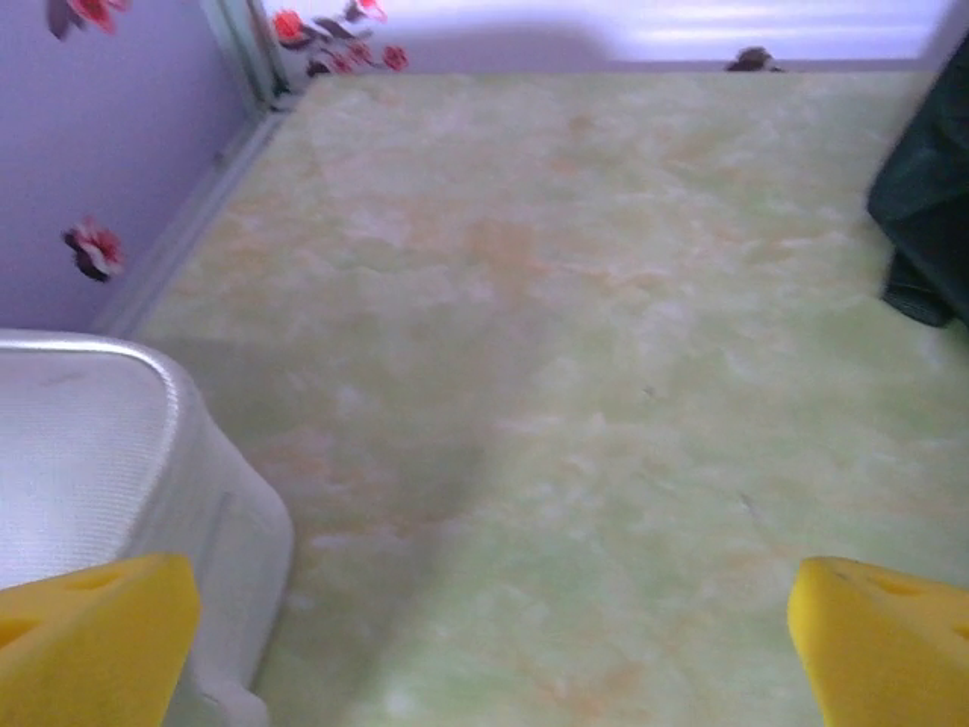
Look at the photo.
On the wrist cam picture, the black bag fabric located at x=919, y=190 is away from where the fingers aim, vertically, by 0.8 centimetres up.
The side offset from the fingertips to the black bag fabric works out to 20.1 centimetres to the right.
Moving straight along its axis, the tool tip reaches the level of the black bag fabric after 21.9 centimetres.
